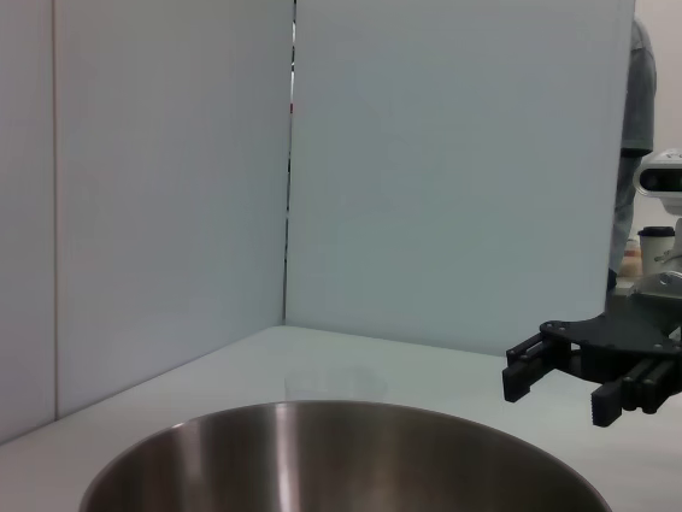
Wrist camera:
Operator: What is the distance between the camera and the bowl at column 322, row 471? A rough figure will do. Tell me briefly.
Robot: About 40 cm.
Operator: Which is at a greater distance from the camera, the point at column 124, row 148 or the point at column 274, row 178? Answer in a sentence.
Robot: I'd go with the point at column 274, row 178.
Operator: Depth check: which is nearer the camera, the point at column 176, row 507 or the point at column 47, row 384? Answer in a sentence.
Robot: The point at column 176, row 507 is closest.
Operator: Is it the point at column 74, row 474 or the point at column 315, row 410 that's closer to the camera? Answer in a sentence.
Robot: The point at column 315, row 410 is nearer.
